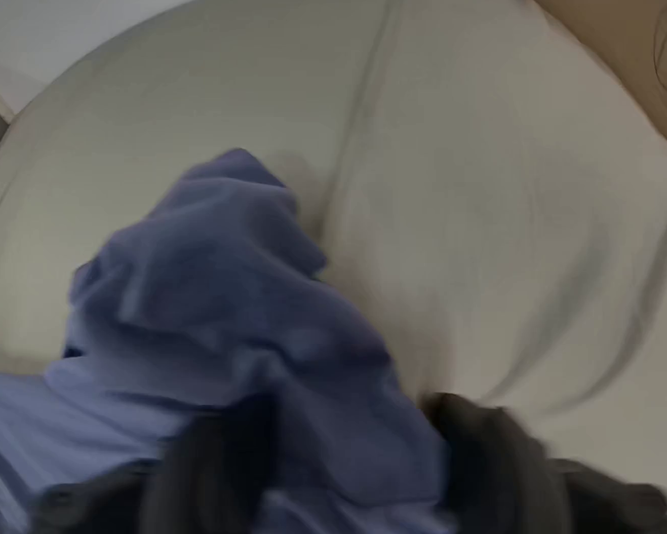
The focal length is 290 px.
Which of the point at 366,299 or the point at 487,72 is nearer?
the point at 366,299

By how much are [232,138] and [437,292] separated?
0.15m

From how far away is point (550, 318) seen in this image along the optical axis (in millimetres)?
108

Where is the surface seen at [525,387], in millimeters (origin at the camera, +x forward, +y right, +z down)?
(99, 83, 52)

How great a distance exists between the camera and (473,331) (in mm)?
111

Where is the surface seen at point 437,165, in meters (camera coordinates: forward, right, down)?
(0.143, 0.056, -0.055)

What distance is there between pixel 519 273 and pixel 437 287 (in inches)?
1.69

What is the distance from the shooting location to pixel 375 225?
5.25 inches

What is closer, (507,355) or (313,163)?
(507,355)

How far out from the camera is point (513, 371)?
102 millimetres

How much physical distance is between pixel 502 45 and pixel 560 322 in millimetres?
279

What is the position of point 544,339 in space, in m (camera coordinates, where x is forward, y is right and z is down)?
(0.105, 0.096, 0.032)

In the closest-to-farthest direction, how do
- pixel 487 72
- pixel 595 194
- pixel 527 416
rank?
pixel 527 416
pixel 595 194
pixel 487 72

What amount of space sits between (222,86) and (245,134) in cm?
7.9

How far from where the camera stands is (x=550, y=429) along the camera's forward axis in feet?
0.29

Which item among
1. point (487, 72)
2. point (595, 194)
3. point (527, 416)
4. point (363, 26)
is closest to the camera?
point (527, 416)

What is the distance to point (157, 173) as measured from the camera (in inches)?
6.52

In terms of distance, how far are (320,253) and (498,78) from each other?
8.22 inches

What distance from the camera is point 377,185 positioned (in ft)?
0.46

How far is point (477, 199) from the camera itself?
13.4cm

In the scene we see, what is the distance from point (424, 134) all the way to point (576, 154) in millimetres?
115

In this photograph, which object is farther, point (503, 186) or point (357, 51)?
point (357, 51)

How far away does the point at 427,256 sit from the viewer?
4.93 inches
